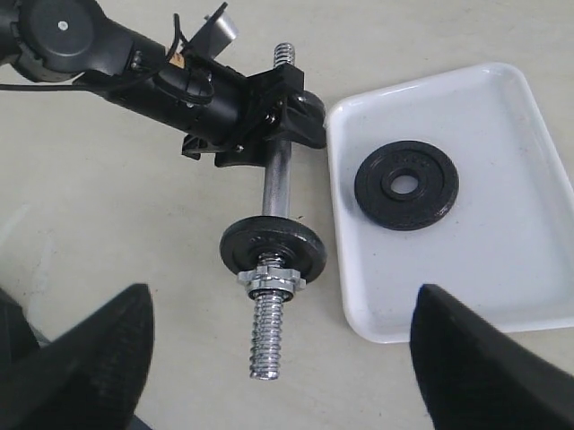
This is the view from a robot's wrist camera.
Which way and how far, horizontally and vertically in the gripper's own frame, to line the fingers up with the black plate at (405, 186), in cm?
11.8 cm to the right, 6.5 cm down.
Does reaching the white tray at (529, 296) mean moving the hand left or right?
Right.
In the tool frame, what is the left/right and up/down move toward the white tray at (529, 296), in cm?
19.1 cm to the right, 11.9 cm down.
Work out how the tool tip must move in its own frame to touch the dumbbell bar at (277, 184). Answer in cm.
0.3 cm to the left, 3.8 cm down, 22.1 cm forward.
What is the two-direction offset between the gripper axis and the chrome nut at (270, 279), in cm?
0.7 cm to the left, 7.8 cm down.
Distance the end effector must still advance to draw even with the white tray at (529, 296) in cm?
About 19.2 cm.
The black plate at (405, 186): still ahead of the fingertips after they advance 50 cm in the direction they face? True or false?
False.
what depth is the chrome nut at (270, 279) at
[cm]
About 28.5 cm.
